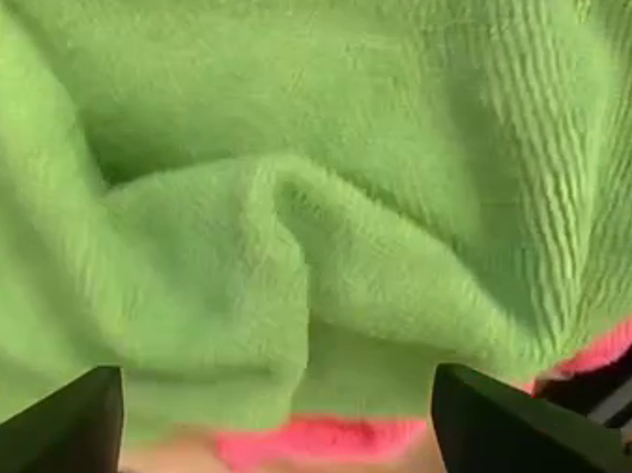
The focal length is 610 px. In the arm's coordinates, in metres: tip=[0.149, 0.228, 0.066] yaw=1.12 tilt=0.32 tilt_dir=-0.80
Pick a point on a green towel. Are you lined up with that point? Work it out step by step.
Green towel: pixel (277, 174)
Going straight down, the gripper lands at: (292, 279)
Error right in the image ≈ -0.005 m
Error up in the image ≈ 0.021 m
Image right, in the arm's axes = (cos(yaw), sin(yaw)) = (cos(1.12), sin(1.12)) = (0.436, 0.900)
Image up, in the arm's axes = (-sin(yaw), cos(yaw)) = (-0.900, 0.436)
Move = error right · image right + error up · image up = -0.005 · (0.436, 0.900) + 0.021 · (-0.900, 0.436) = (-0.021, 0.005) m
Target = tip + move = (0.149, 0.228) + (-0.021, 0.005) = (0.128, 0.233) m
Distance to move = √((-0.021)² + 0.005²) = 0.022 m
Lined up (within 0.02 m)? 0.022 ≥ 0.02, so no
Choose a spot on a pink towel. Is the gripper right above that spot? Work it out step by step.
Pink towel: pixel (315, 438)
Going straight down, the gripper lands at: (292, 279)
Error right in the image ≈ 0.012 m
Error up in the image ≈ -0.080 m
Image right, in the arm's axes = (cos(yaw), sin(yaw)) = (cos(1.12), sin(1.12)) = (0.436, 0.900)
Image up, in the arm's axes = (-sin(yaw), cos(yaw)) = (-0.900, 0.436)
Move = error right · image right + error up · image up = 0.012 · (0.436, 0.900) + (-0.080) · (-0.900, 0.436) = (0.077, -0.024) m
Target = tip + move = (0.149, 0.228) + (0.077, -0.024) = (0.226, 0.204) m
Distance to move = √(0.077² + (-0.024)²) = 0.081 m
Lined up (within 0.02 m)? 0.081 ≥ 0.02, so no
